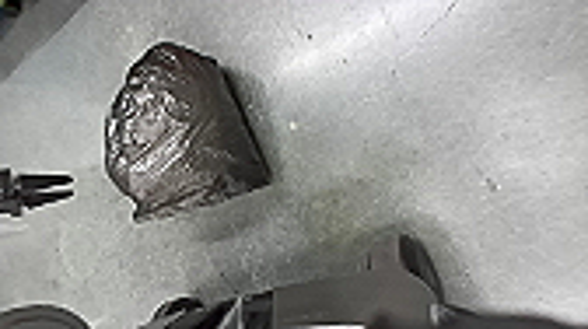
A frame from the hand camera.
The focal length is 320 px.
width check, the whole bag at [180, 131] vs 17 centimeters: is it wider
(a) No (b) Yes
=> (b) Yes
